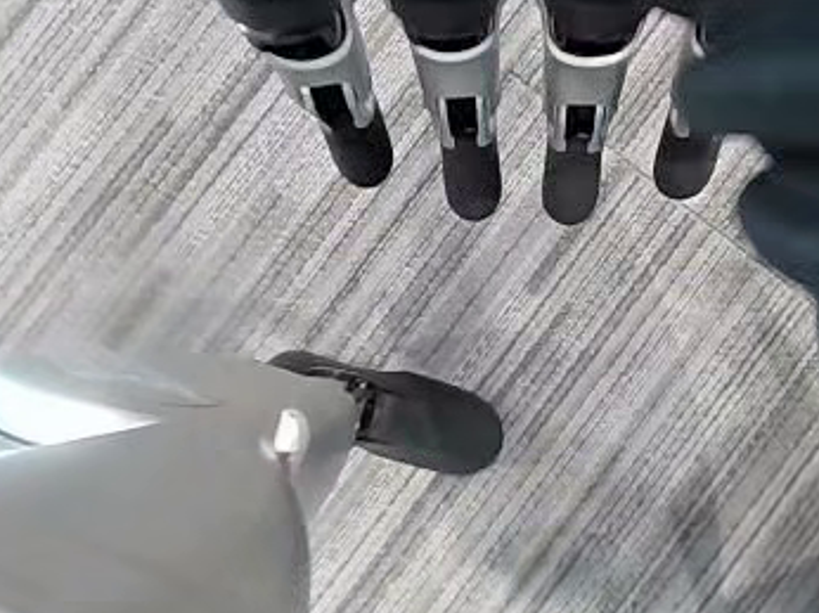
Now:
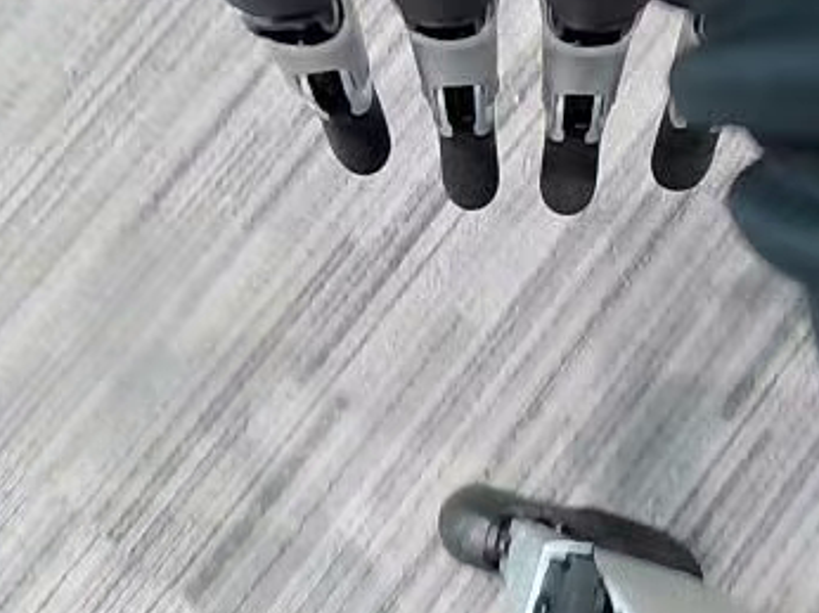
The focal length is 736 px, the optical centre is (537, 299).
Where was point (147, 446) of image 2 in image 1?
out of view
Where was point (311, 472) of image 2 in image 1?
[132, 340]
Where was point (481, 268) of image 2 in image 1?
[294, 145]
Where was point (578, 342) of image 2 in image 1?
[387, 217]
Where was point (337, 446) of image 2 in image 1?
[157, 316]
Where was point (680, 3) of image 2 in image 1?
on the gripper
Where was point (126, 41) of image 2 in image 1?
out of view
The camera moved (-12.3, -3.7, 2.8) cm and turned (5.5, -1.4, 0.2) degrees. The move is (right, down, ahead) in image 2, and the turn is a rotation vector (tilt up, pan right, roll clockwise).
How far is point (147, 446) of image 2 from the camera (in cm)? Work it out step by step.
Match in image 1: out of view, so can't triangulate
Estimated depth ≈ 51.2 cm
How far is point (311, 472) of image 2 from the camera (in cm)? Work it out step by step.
Match in image 1: (132, 340)
Lens distortion: small
Corrected for the turn = (132, 340) rotated by (-5.5, 1.4, -0.2) degrees = (151, 412)
Shift in x = 151 - 311 = -160 px
Pixels from centre = 151 - 537 = -386 px
Depth = (focal length * move right - pixels from centre * move ahead) / shift = (736 * (-12.3) - (-386) * 2.8) / (-160) = (-9052.8 - (-1080.8)) / (-160) = -7972 / (-160) = 49.8 cm
